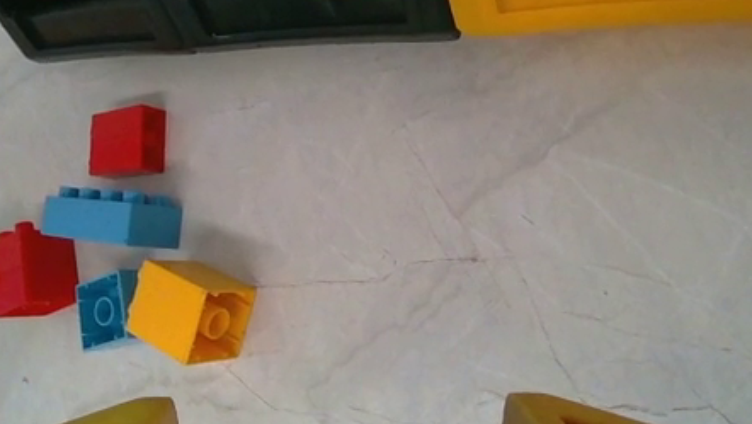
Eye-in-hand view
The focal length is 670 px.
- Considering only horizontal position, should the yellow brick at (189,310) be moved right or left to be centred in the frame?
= right
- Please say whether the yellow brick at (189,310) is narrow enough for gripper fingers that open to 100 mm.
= Yes
